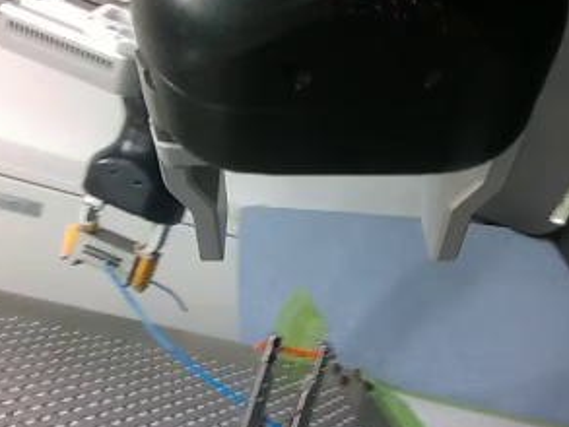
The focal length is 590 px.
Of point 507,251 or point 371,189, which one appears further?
point 371,189

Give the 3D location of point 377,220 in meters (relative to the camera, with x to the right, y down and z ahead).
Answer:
(0.185, 0.014, 1.173)

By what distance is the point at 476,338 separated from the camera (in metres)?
0.964

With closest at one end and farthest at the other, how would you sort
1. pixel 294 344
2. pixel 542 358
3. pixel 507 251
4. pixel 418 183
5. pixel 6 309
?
pixel 6 309 < pixel 294 344 < pixel 542 358 < pixel 507 251 < pixel 418 183

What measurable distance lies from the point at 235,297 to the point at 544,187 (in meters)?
0.664

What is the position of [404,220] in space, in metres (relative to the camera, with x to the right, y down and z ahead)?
(0.242, 0.014, 1.185)

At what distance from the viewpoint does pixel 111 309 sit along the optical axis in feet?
3.632

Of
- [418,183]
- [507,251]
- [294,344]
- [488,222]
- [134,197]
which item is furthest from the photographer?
[418,183]

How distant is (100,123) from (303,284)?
0.571 m

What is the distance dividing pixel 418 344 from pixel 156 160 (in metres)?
0.672

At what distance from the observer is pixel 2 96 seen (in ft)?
3.931

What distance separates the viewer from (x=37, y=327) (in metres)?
0.569

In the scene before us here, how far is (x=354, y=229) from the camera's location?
114.1cm

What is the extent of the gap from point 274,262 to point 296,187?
28.4cm

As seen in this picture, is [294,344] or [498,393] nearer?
[294,344]

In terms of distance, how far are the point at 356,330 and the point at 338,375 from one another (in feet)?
0.852

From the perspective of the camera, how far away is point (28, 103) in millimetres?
1209

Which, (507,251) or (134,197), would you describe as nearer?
(134,197)

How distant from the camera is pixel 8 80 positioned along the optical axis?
1.194 m

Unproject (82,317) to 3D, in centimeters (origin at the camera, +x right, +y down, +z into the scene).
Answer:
(-21.4, 11.0, 62.2)

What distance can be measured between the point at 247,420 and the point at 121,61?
0.660ft

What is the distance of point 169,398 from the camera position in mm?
515

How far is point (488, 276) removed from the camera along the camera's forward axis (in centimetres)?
109.5
